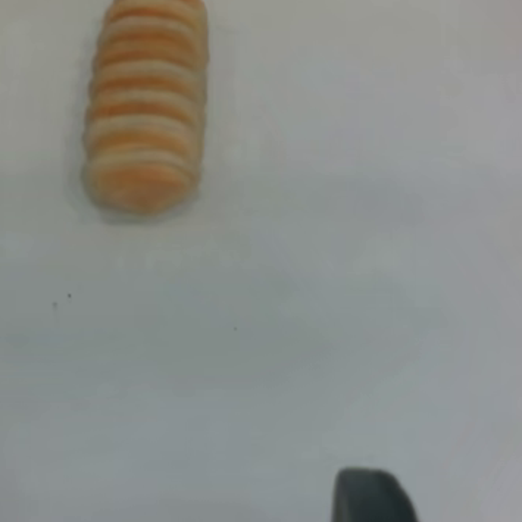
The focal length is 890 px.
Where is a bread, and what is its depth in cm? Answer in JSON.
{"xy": [146, 116], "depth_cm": 46.8}
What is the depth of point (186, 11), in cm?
50.2
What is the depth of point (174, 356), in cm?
45.6
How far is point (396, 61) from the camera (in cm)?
53.8
